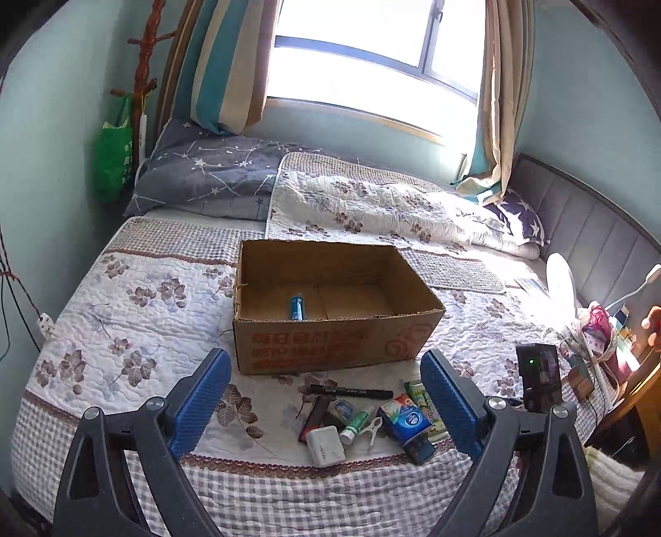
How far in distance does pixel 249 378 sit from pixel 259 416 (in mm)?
65

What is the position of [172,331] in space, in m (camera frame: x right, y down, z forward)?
(-0.265, 0.089, 0.385)

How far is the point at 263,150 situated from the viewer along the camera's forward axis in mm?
983

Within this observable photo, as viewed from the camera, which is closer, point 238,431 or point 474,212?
point 238,431

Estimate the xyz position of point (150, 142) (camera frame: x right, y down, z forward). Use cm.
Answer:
(-77.9, -62.5, 82.3)

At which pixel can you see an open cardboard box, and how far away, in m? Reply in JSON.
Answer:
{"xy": [331, 343], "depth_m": 0.351}

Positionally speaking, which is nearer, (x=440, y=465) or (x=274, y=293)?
(x=440, y=465)

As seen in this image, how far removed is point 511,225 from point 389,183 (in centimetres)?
66.4

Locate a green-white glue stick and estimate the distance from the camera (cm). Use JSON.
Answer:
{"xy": [355, 424], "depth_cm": 30.8}

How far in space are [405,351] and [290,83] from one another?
1348mm

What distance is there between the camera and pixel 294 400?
13.56 inches

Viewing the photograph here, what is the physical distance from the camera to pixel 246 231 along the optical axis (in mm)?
708

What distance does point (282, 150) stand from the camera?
3.353 feet

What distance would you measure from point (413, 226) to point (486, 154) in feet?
2.548

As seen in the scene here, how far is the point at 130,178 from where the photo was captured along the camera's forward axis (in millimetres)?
829

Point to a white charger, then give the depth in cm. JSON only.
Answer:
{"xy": [326, 446], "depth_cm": 27.2}

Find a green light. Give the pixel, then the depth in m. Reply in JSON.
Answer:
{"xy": [531, 361], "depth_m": 0.197}

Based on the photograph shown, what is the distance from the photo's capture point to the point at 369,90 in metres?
1.085

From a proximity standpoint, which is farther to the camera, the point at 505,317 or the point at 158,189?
the point at 158,189

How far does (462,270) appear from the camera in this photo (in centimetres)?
76.6

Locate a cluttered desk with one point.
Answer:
(612, 343)

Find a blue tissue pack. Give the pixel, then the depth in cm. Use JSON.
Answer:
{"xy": [403, 417], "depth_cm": 31.3}

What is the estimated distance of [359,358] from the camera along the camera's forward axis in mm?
395
